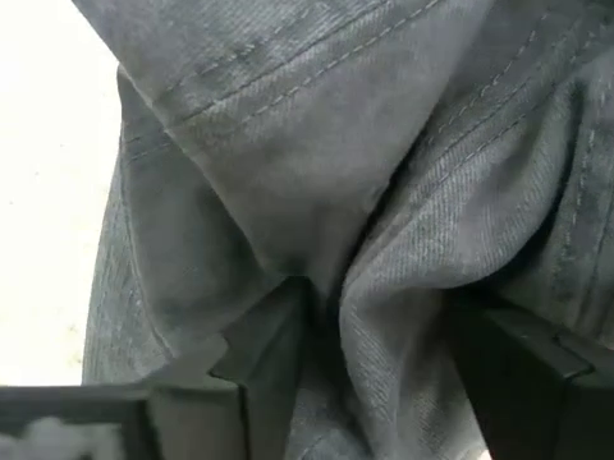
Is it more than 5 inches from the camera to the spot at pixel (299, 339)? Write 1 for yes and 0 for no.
0
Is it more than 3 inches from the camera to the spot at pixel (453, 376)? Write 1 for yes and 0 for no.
1
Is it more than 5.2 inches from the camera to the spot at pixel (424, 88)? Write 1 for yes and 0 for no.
0
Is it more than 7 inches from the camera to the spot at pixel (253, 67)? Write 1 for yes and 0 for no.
0
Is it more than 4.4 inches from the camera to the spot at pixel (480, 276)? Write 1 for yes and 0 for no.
0
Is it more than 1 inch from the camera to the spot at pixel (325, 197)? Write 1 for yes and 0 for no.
1
